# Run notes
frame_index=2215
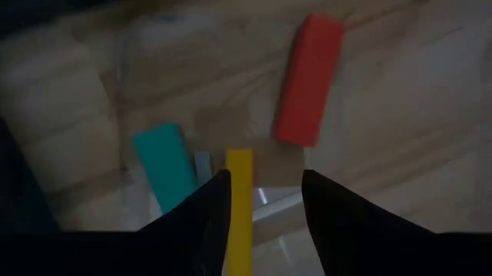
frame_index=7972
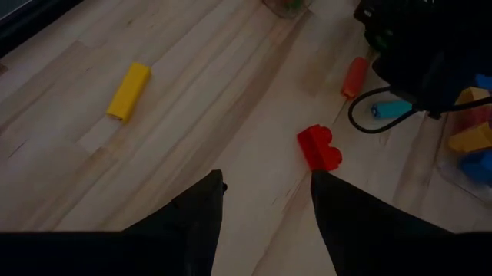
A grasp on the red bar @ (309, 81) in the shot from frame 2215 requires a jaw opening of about 2.8 centimeters.
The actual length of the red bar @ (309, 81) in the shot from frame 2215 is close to 7.9 centimeters.
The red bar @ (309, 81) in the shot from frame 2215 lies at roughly 15.0 centimeters from the camera.
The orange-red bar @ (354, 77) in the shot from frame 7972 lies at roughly 40.2 centimeters from the camera.
